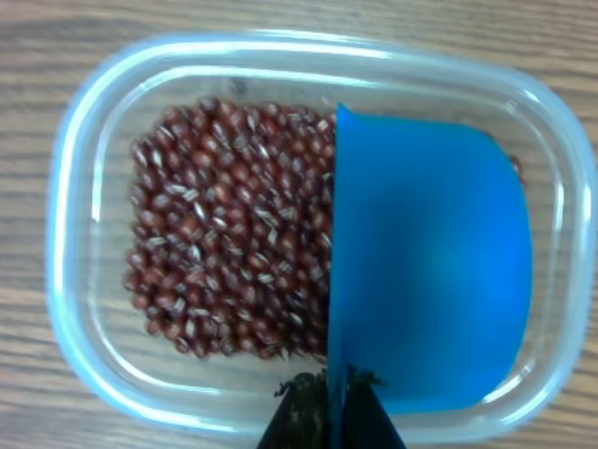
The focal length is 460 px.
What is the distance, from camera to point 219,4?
0.20 m

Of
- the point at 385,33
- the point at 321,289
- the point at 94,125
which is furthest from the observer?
the point at 385,33

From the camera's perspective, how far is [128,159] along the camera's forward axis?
0.15 m

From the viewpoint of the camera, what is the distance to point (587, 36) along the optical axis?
19.7cm

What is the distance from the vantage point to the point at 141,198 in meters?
0.16

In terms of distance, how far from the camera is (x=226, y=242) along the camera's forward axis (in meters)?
0.16

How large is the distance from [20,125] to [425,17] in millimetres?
181

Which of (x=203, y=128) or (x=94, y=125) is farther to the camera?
(x=203, y=128)

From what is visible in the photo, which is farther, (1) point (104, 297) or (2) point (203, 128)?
(1) point (104, 297)

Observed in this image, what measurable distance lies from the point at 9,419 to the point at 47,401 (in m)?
0.02

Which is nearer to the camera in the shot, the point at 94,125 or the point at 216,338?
the point at 94,125

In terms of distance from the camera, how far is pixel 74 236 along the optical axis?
138 millimetres

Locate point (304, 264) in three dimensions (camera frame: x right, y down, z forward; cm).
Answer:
(0.2, 1.4, 15.7)

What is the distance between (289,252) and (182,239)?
36mm

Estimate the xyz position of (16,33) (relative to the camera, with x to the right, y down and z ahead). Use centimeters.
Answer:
(-11.8, -8.1, 20.6)

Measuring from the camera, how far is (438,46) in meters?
0.20

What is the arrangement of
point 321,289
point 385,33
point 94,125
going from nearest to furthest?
point 94,125
point 321,289
point 385,33

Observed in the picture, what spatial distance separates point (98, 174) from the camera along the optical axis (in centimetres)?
14.4

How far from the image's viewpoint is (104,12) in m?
0.20

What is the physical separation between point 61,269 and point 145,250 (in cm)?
3.0

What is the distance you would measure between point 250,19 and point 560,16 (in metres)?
0.14

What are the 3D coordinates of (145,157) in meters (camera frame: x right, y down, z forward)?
(-0.050, -0.022, 0.157)
